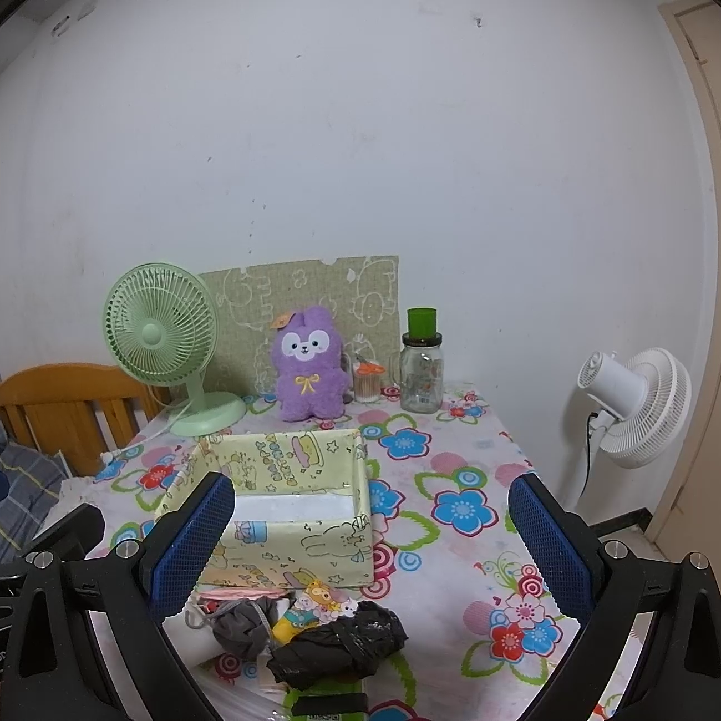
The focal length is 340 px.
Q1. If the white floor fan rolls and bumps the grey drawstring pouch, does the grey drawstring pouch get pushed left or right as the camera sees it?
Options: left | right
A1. left

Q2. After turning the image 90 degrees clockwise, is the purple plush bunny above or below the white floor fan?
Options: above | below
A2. above

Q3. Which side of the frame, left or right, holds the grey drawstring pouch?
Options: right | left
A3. left

